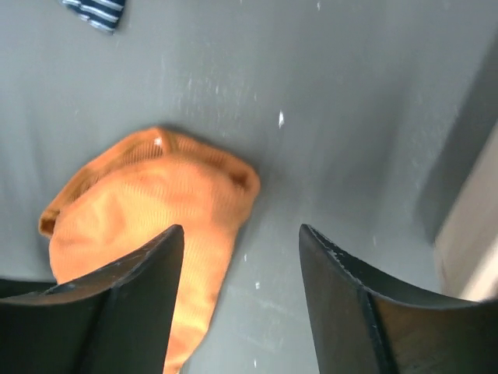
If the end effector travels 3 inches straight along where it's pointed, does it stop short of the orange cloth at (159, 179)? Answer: no
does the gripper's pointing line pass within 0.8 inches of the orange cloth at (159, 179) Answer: no
